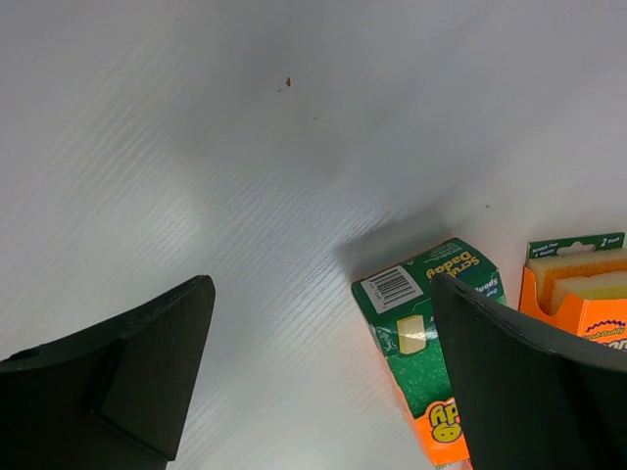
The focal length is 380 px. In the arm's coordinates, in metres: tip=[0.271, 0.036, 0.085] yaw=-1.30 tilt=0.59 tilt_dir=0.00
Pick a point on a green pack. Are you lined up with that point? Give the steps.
Green pack: pixel (393, 299)
Spot straight below the gripper: (299, 231)
Error right in the image ≈ 0.042 m
Error up in the image ≈ -0.027 m
Image right, in the arm's axes = (cos(yaw), sin(yaw)) = (cos(-1.30), sin(-1.30)) = (0.267, -0.964)
Image up, in the arm's axes = (-sin(yaw), cos(yaw)) = (0.964, 0.267)
Move = error right × image right + error up × image up = 0.042 × (0.267, -0.964) + (-0.027) × (0.964, 0.267) = (-0.015, -0.048) m
New position = tip + move = (0.271, 0.036) + (-0.015, -0.048) = (0.256, -0.012) m
Length of the move = √((-0.015)² + (-0.048)²) = 0.050 m
Lined up (within 0.02 m)? 0.050 ≥ 0.02, so no
